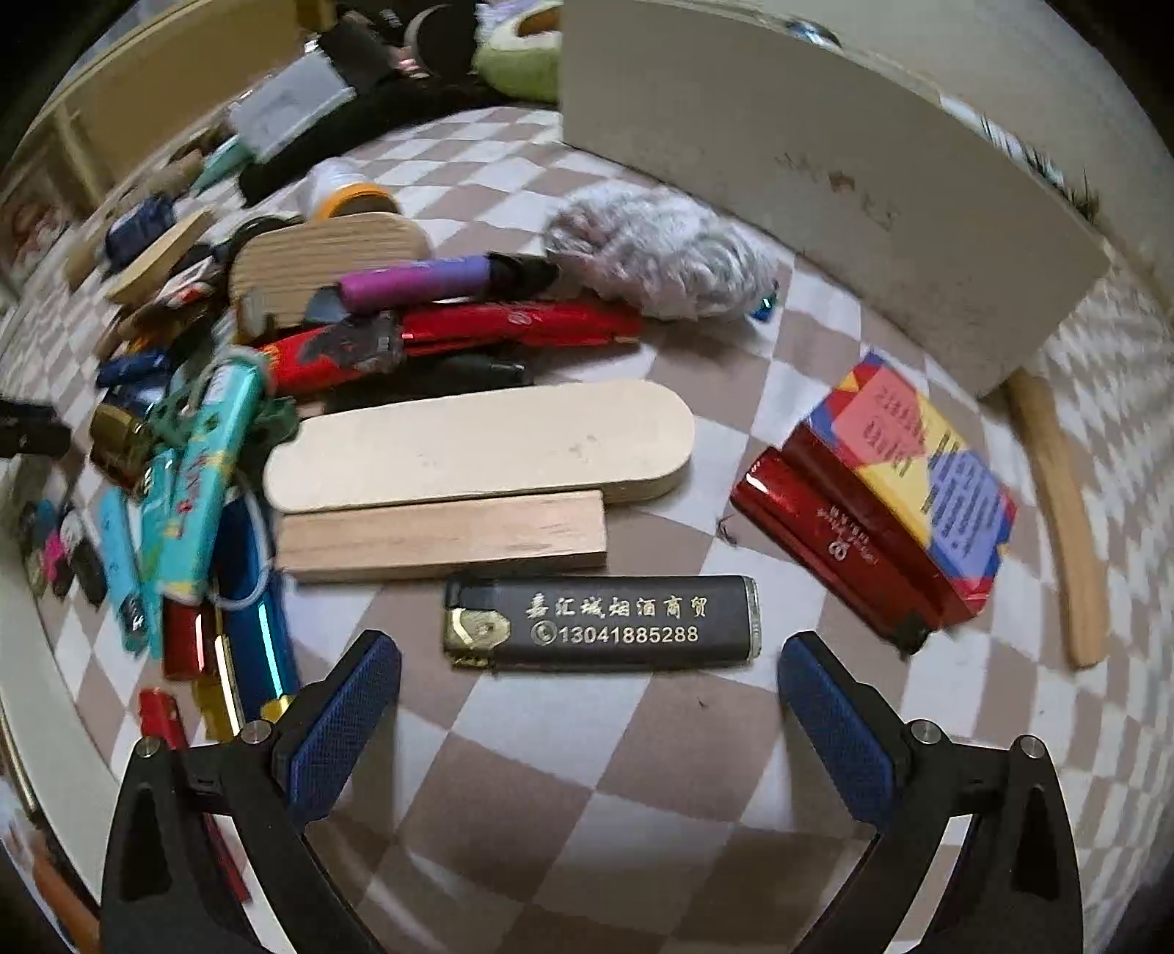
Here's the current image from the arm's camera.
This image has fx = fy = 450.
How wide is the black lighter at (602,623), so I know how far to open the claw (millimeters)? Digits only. 23
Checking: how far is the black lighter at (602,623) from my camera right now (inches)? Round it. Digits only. 4
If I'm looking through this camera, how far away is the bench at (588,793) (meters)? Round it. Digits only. 0.10
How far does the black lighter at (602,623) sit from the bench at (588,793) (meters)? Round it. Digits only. 0.04
